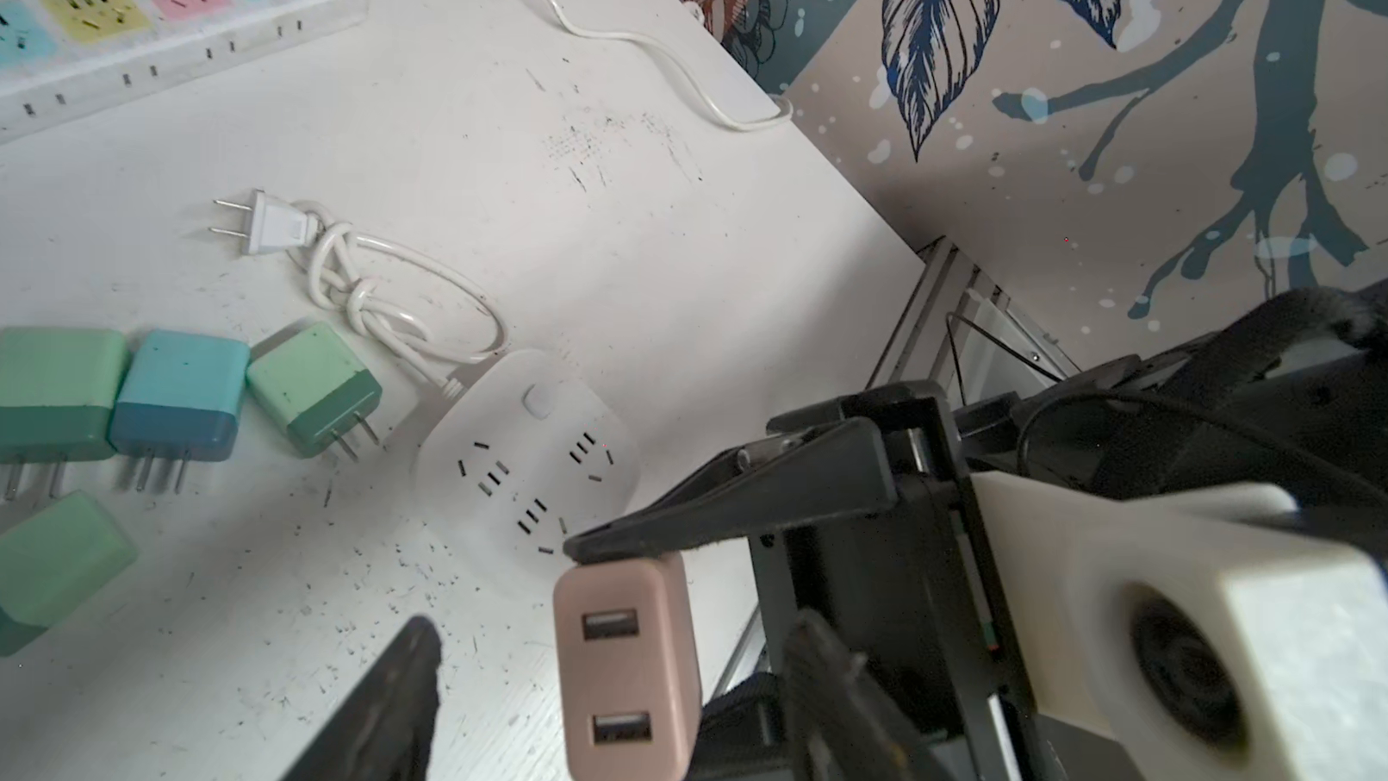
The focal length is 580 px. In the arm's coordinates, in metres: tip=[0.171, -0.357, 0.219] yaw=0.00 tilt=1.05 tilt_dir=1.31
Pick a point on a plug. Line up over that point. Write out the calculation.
Plug: at (629, 673)
Where the gripper would land: (408, 663)
Offset right in the image ≈ 0.018 m
Offset up in the image ≈ -0.004 m
Image right, in the arm's axes = (cos(yaw), sin(yaw)) = (cos(0.00), sin(0.00)) = (1.000, 0.000)
Image up, in the arm's axes = (-sin(yaw), cos(yaw)) = (0.000, 1.000)
Move = offset right × image right + offset up × image up = 0.018 × (1.000, 0.000) + (-0.004) × (0.000, 1.000) = (0.018, -0.004) m
Goal = tip + move = (0.171, -0.357) + (0.018, -0.004) = (0.189, -0.361) m
Length of the move = √(0.018² + (-0.004)²) = 0.018 m
Lined up to begin with (within 0.02 m)? 0.018 < 0.02, so yes
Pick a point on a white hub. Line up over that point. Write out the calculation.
White hub: at (530, 457)
Where the gripper would land: (408, 663)
Offset right in the image ≈ 0.040 m
Offset up in the image ≈ 0.083 m
Image right, in the arm's axes = (cos(yaw), sin(yaw)) = (cos(0.00), sin(0.00)) = (1.000, 0.000)
Image up, in the arm's axes = (-sin(yaw), cos(yaw)) = (0.000, 1.000)
Move = offset right × image right + offset up × image up = 0.040 × (1.000, 0.000) + 0.083 × (0.000, 1.000) = (0.040, 0.083) m
Goal = tip + move = (0.171, -0.357) + (0.040, 0.083) = (0.211, -0.274) m
Length of the move = √(0.040² + 0.083²) = 0.092 m
Lined up to begin with (within 0.02 m)? 0.092 ≥ 0.02, so no
